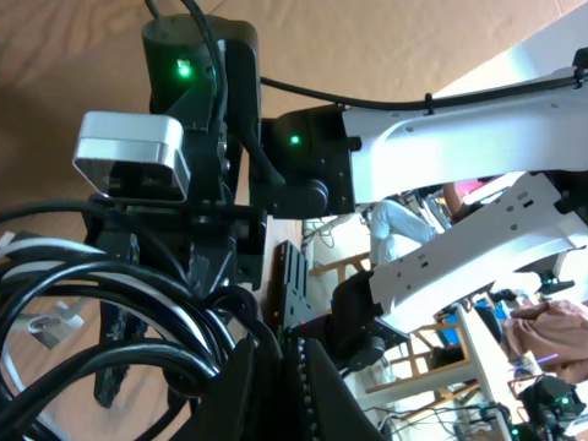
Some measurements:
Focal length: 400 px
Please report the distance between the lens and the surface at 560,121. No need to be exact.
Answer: Approximately 26 centimeters.
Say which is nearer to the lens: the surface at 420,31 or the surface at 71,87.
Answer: The surface at 71,87.
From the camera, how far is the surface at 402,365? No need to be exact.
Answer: Approximately 266 centimeters.
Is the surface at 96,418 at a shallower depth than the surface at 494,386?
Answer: Yes.
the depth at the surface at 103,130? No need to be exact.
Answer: Approximately 16 centimeters.
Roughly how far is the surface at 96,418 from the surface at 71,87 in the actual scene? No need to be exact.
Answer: Approximately 34 centimeters.
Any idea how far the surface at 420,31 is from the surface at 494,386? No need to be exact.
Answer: Approximately 131 centimeters.
